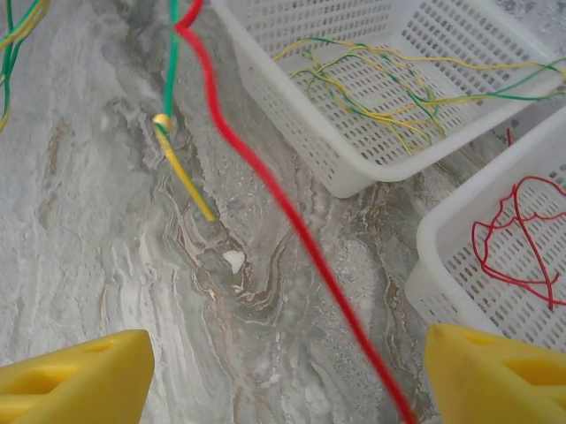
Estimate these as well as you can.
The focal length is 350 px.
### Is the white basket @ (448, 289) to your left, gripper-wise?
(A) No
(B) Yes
(A)

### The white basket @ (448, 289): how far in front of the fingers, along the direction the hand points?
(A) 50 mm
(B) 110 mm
(B)

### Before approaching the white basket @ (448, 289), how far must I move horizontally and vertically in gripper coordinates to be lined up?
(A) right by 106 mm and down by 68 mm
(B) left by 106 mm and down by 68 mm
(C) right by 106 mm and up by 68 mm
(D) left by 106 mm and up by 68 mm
(A)

